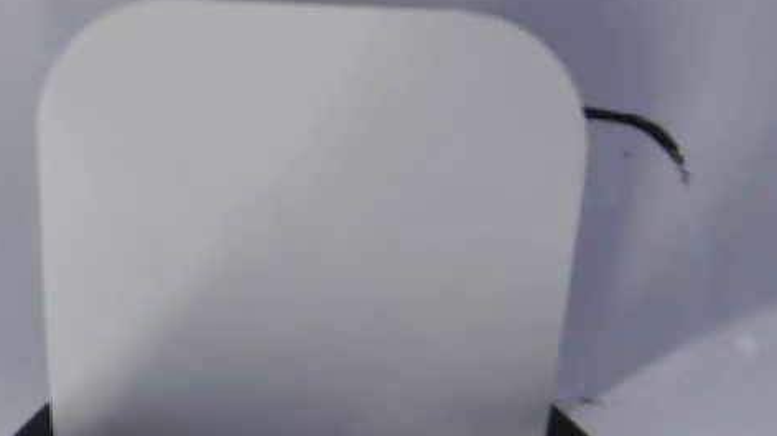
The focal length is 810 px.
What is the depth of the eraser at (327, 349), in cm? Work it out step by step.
True size ≈ 6.1 cm
Endpoints: (48, 349), (558, 349)
Apparent size = 558 − 48 = 510 px
Depth = focal length × true size / apparent size = 810 × 6.1 / 510 = 9.7 cm
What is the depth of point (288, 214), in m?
0.092
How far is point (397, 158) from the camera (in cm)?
9.0
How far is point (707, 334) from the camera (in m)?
0.128
